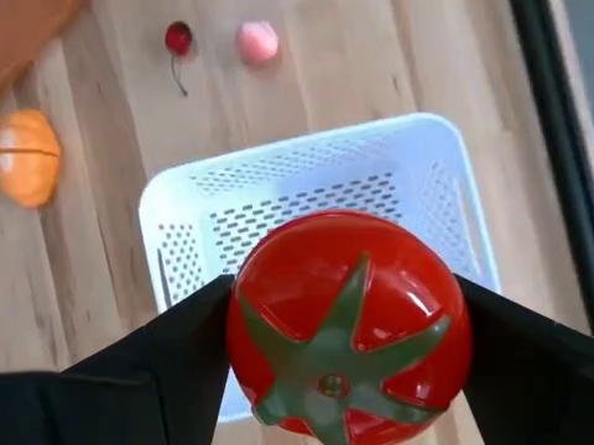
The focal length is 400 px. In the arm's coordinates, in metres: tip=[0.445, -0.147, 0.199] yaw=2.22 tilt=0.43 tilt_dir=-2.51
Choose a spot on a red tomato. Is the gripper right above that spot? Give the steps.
Red tomato: at (348, 328)
Spot straight below the gripper: (343, 292)
Gap right in the picture ~ -0.002 m
Gap up in the picture ~ -0.003 m
Picture right, in the arm's axes = (cos(yaw), sin(yaw)) = (cos(2.22), sin(2.22)) = (-0.605, 0.797)
Picture up, in the arm's axes = (-sin(yaw), cos(yaw)) = (-0.797, -0.605)
Move = gap right * picture right + gap up * picture up = -0.002 * (-0.605, 0.797) + (-0.003) * (-0.797, -0.605) = (0.004, 0.000) m
Target = tip + move = (0.445, -0.147) + (0.004, 0.000) = (0.449, -0.147) m
Distance to move = sqrt(0.004**2 + 0.000**2) = 0.004 m
Lined up (within 0.02 m)? 0.004 < 0.02, so yes
